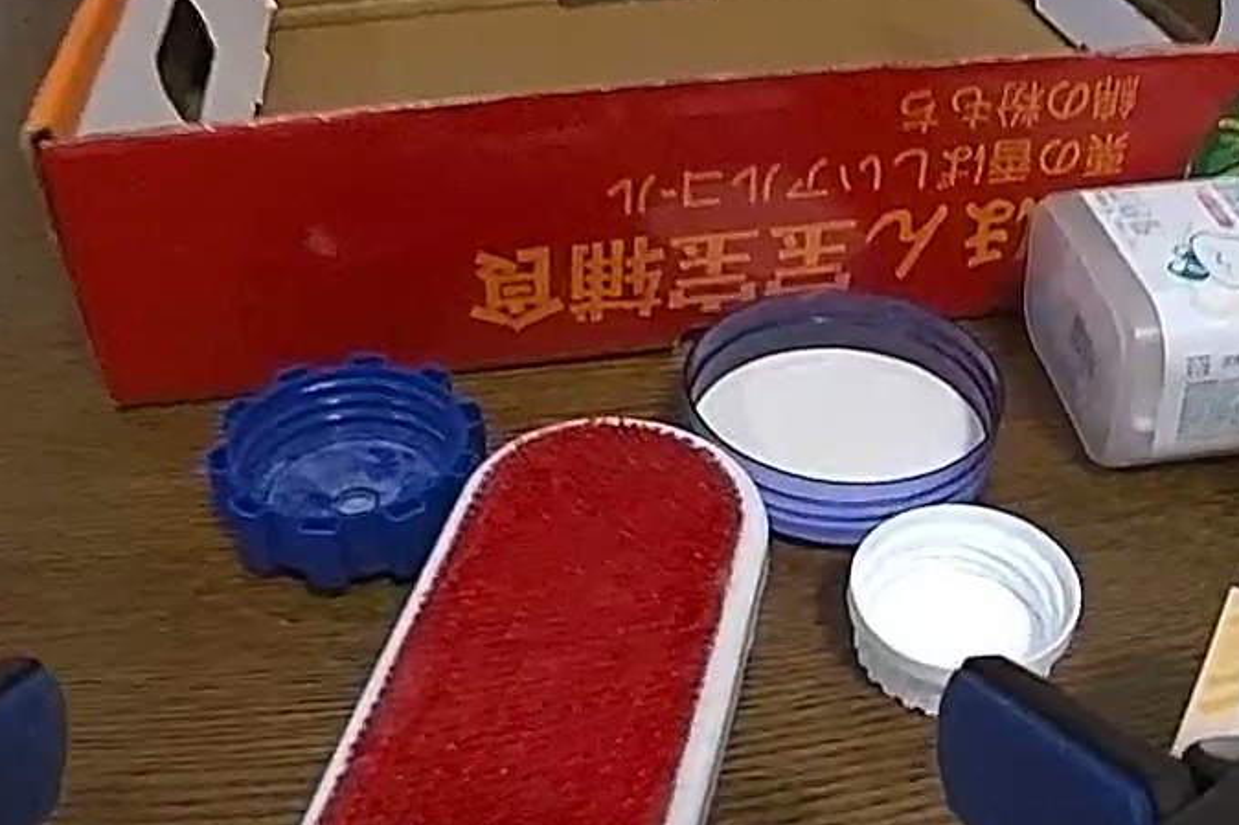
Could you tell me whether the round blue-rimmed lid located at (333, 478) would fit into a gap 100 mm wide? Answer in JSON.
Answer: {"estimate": true}
